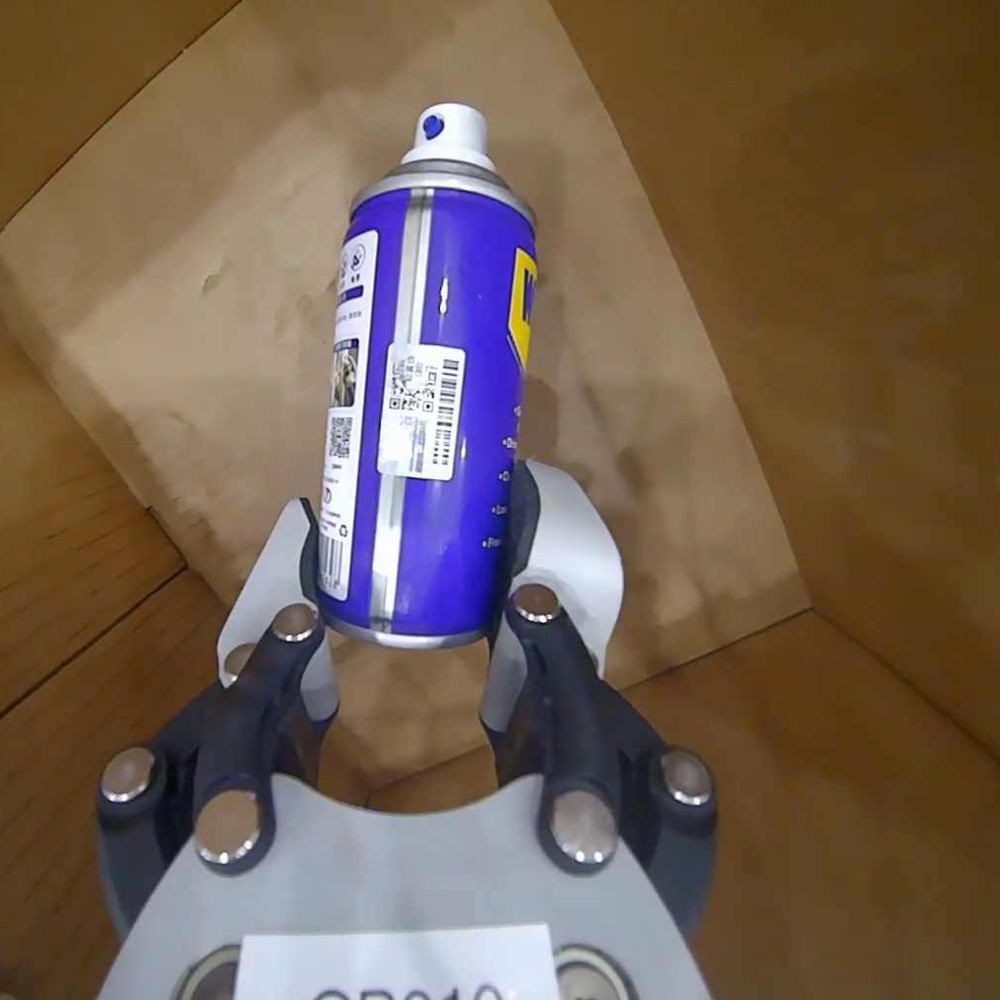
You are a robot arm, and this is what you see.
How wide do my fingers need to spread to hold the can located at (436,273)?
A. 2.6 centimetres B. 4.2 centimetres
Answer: B
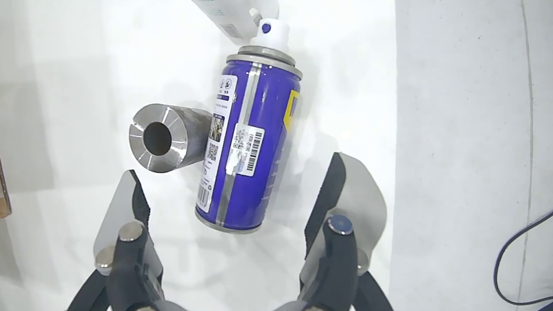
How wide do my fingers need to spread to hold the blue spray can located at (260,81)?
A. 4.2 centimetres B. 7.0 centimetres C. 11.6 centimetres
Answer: A
